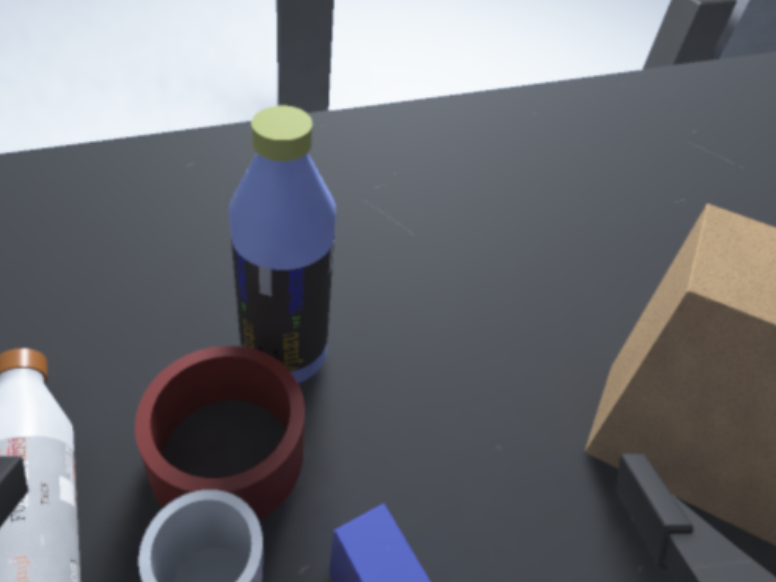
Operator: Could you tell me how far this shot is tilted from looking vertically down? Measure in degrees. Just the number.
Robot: 42
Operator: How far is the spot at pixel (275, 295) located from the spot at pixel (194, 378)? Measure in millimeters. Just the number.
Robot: 77
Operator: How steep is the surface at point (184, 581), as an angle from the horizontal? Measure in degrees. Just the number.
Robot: 1
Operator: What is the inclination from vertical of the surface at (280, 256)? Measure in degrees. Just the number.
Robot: 0
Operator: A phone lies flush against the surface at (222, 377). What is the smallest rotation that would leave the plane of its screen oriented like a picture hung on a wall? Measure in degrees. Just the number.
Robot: 0
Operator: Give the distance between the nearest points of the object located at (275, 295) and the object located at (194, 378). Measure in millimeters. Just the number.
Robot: 10
